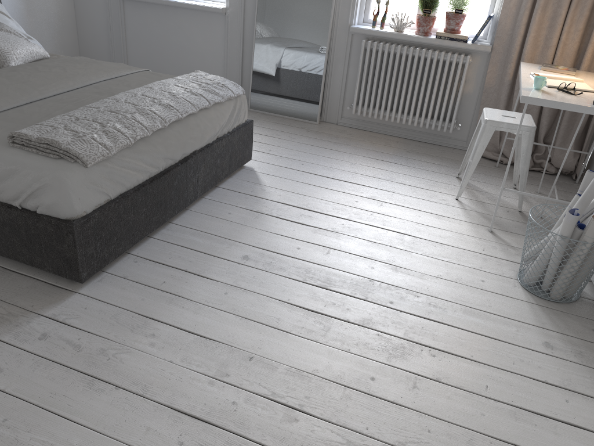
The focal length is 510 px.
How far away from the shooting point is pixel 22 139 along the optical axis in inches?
81.8

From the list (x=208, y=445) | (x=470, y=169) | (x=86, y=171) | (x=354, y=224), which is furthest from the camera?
(x=470, y=169)

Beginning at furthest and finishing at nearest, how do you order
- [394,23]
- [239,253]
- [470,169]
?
1. [394,23]
2. [470,169]
3. [239,253]

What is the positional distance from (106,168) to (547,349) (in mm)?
1957

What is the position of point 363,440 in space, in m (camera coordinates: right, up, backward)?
(0.21, -0.70, -1.63)

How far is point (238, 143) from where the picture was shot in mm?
3253

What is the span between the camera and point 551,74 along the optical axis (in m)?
3.25

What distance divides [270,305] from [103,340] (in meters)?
0.67

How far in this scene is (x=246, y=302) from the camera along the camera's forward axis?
220 centimetres

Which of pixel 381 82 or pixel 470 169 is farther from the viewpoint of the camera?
pixel 381 82

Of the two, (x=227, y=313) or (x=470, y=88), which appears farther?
(x=470, y=88)

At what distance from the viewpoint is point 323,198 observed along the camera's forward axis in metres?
3.16

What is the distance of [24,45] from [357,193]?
230 centimetres

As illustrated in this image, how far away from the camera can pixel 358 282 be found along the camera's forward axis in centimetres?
240

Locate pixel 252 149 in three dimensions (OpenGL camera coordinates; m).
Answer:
(-0.30, 0.48, -3.48)

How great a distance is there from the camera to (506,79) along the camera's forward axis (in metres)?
3.76

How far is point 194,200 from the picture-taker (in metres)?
2.89

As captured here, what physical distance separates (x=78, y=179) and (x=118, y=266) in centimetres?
50

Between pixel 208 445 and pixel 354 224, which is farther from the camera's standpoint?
pixel 354 224

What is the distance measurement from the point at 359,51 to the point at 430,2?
0.66 meters

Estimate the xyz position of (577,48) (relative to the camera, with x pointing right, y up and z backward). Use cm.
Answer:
(193, 118, -353)

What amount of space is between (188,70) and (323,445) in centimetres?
402

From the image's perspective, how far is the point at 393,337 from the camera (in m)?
2.08
